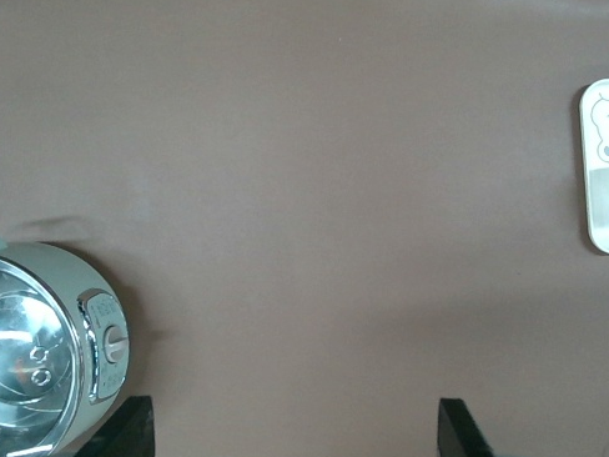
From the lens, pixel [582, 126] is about 24 in away.
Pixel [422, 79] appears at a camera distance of 24 in.
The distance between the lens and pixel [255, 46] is 24 in.
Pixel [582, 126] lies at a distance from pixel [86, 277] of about 25 in.
